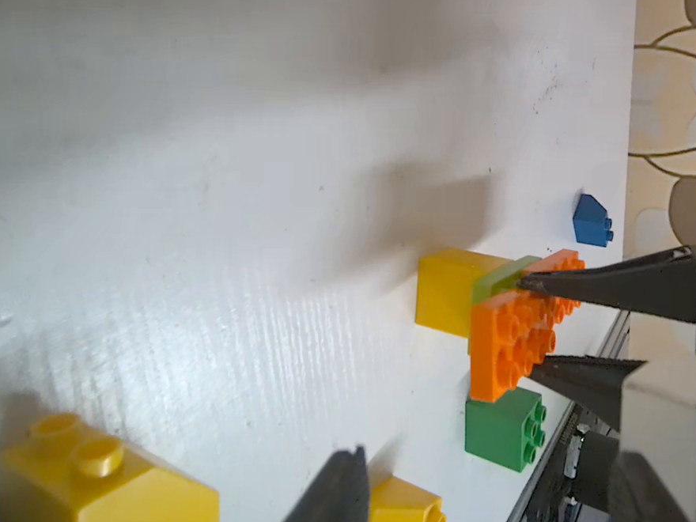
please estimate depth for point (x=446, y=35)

24.3 cm

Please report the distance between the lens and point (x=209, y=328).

17.8 cm

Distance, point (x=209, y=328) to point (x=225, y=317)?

0.6 cm

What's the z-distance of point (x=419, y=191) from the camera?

25.0 cm

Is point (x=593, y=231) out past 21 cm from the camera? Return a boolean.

true

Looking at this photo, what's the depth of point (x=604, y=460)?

49.3 cm

